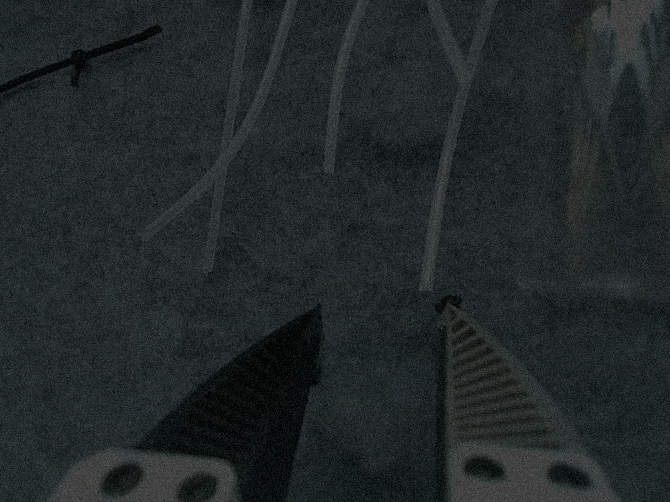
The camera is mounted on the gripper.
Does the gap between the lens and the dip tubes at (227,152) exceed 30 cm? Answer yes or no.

no

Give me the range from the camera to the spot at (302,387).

Depth: 11.5 cm.

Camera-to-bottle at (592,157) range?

It's 12.1 cm away.

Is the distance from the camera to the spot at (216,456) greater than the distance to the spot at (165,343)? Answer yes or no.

no

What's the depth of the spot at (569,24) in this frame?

About 12.3 cm.

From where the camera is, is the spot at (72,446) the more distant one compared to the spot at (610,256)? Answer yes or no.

yes

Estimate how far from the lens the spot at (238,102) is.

15.1 cm from the camera.

